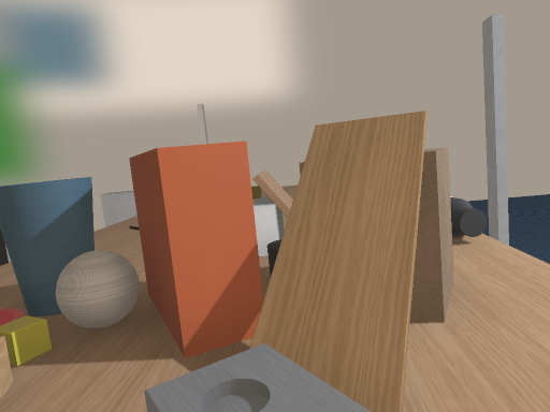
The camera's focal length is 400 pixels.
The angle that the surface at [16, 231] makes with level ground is 84 degrees.
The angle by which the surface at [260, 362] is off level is 0 degrees.
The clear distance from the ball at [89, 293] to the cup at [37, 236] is 27 mm.
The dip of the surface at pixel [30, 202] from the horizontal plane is 84 degrees.
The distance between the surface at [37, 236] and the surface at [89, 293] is 87 mm.
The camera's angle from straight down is 83 degrees.
